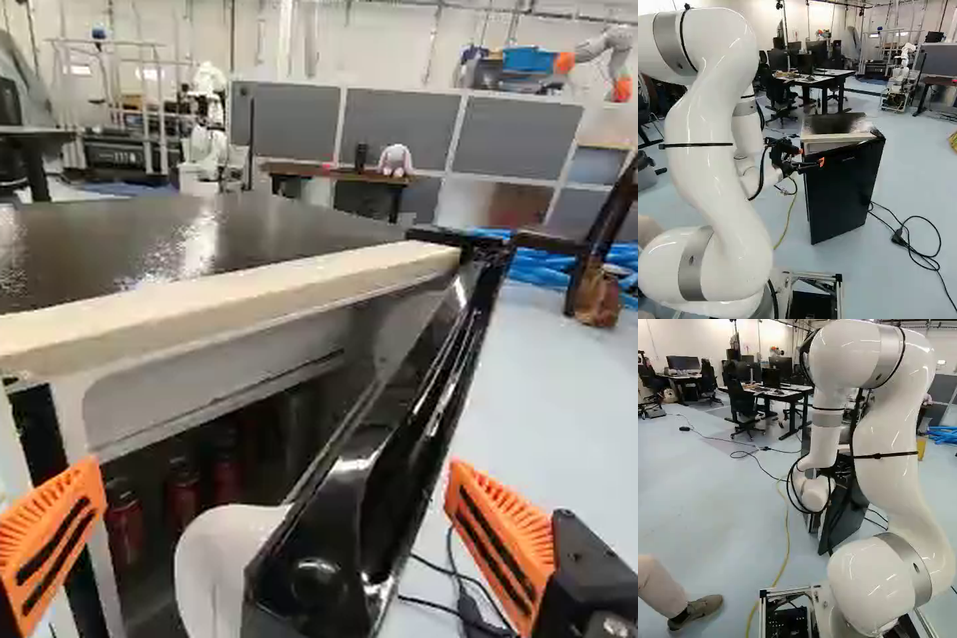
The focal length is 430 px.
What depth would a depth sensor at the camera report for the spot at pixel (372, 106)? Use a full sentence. The scene depth at the spot at pixel (372, 106) is 343cm.
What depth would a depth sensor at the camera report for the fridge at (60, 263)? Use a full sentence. The scene depth at the fridge at (60, 263) is 31cm.
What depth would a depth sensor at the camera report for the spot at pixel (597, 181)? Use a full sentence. The scene depth at the spot at pixel (597, 181) is 363cm.
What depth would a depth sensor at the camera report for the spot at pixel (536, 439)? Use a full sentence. The scene depth at the spot at pixel (536, 439) is 158cm.
